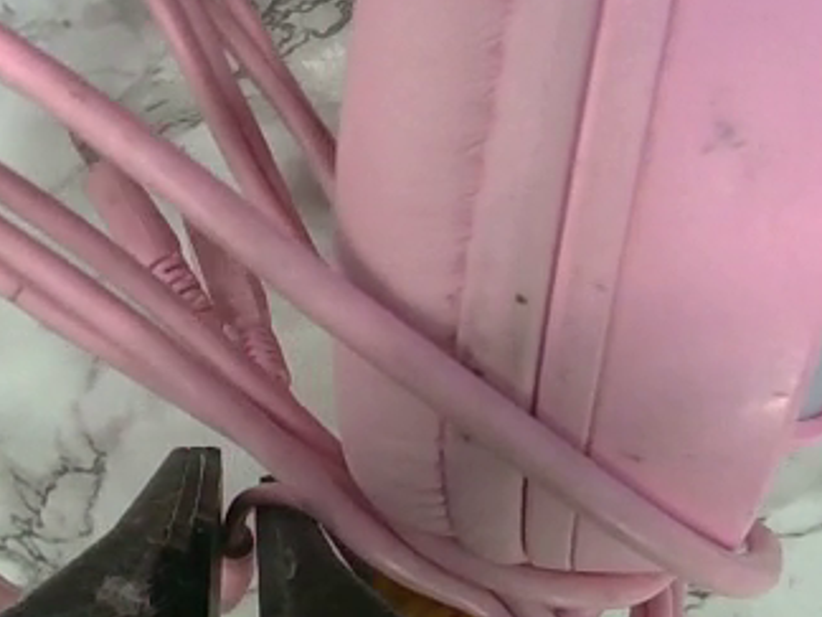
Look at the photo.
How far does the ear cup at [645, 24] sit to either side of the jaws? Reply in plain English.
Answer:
The lateral offset of the ear cup at [645, 24] from the gripper fingertips is 0.034m to the right.
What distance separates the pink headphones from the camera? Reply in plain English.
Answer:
The z-distance from the camera to the pink headphones is 0.076m.
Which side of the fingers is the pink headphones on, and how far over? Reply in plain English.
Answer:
The lateral offset of the pink headphones from the gripper fingertips is 0.039m to the right.
